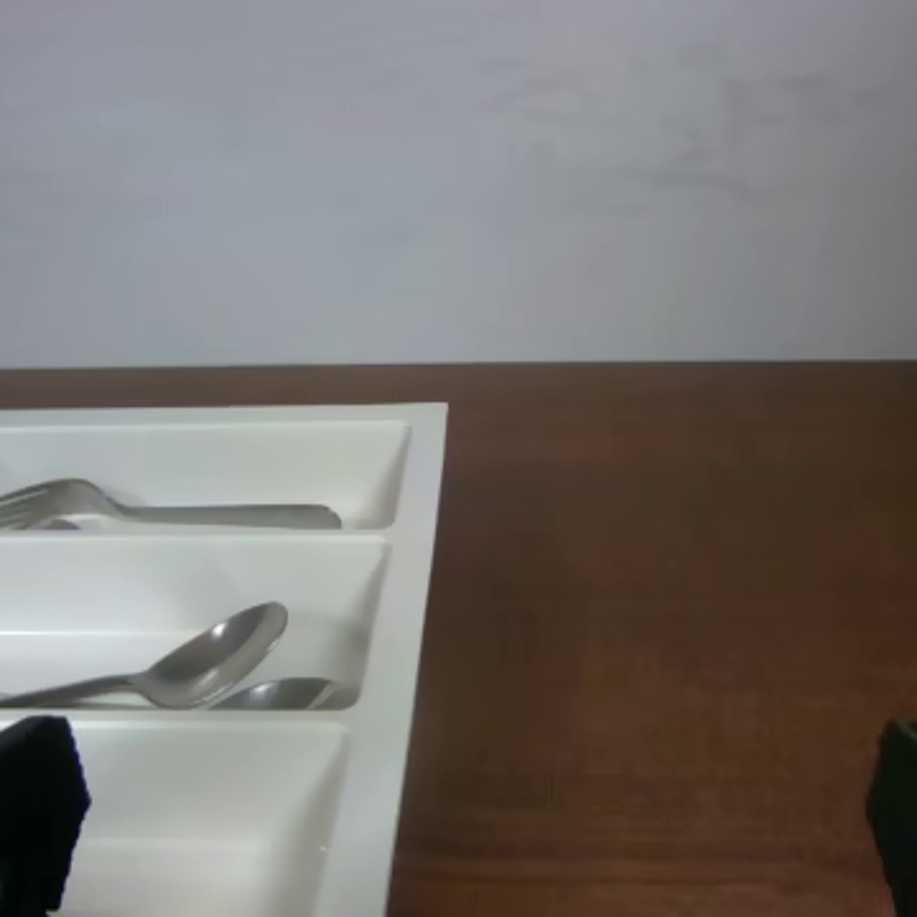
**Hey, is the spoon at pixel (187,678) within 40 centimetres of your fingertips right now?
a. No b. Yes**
b

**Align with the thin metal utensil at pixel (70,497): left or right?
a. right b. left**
b

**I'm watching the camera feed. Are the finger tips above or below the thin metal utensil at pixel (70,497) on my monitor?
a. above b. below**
b

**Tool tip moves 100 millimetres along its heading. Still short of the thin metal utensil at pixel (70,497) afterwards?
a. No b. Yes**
b

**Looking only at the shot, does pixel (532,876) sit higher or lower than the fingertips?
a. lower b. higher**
a

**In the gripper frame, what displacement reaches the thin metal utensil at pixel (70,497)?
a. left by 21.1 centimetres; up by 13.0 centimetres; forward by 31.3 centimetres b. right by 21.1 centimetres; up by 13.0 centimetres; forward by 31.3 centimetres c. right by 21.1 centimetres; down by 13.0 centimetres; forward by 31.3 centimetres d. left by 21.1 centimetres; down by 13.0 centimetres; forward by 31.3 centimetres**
d

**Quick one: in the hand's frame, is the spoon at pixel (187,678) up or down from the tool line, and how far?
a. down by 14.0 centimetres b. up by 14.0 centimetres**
a

